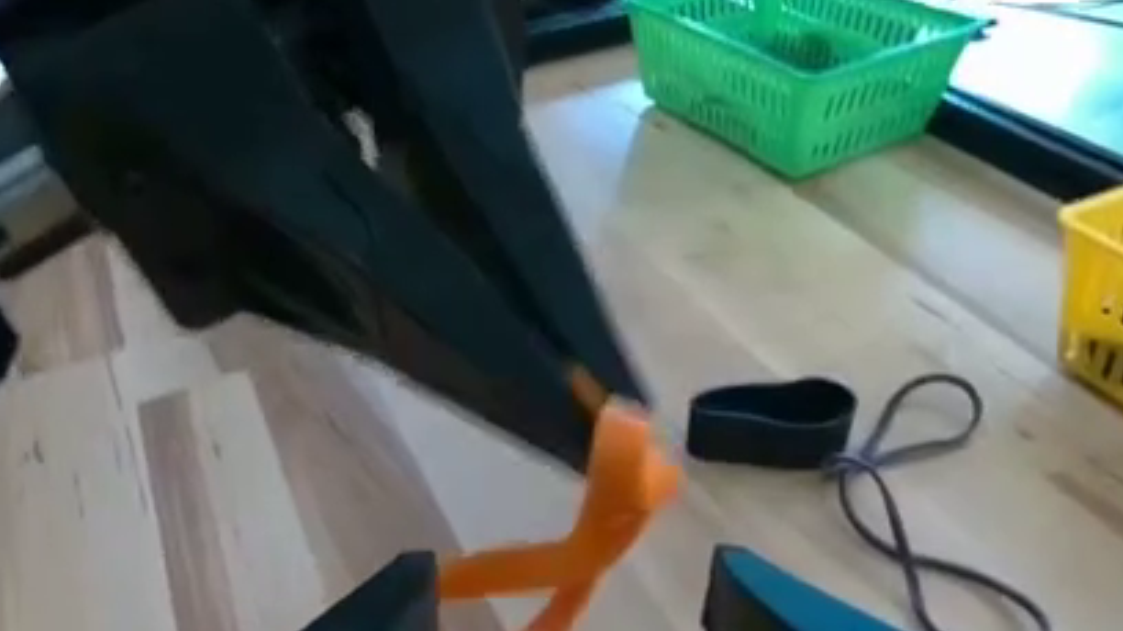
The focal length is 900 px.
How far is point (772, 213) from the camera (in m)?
0.41
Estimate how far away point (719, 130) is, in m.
0.46
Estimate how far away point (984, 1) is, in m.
2.88
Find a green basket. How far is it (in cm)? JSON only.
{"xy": [794, 75], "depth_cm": 39.5}
